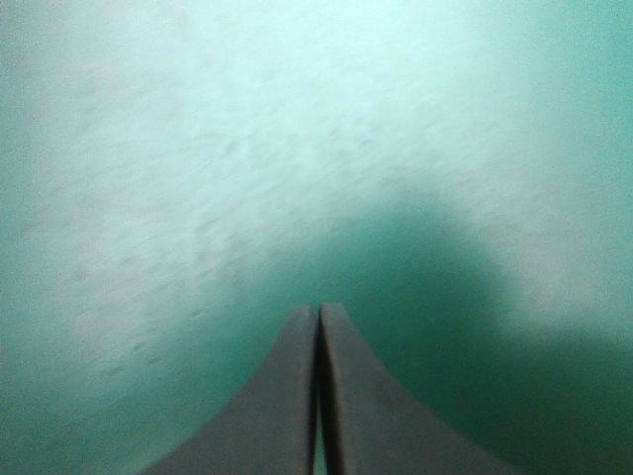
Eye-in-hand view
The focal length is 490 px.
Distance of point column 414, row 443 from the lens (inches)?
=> 2.5 in
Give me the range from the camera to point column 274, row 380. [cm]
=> 8.3 cm
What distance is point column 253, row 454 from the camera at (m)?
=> 0.062 m
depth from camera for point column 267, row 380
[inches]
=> 3.3 in
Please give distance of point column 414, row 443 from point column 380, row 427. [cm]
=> 0.6 cm
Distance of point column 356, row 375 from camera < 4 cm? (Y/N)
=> N
